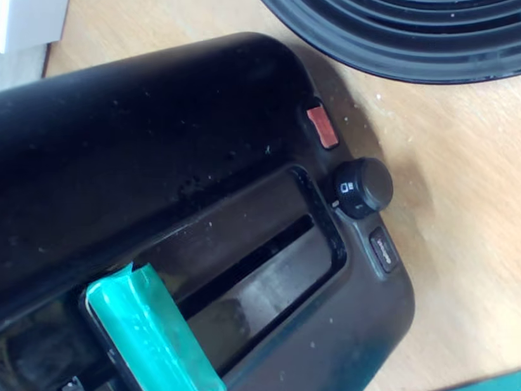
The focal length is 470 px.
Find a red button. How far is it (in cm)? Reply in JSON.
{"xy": [321, 125], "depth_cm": 30.4}
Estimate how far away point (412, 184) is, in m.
0.343
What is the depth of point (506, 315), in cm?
35.3
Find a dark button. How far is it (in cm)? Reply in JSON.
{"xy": [383, 249], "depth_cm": 32.3}
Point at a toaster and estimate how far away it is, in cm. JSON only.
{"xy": [88, 140], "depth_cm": 20.3}
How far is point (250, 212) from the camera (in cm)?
25.2
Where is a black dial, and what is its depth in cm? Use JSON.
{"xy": [364, 188], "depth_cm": 29.1}
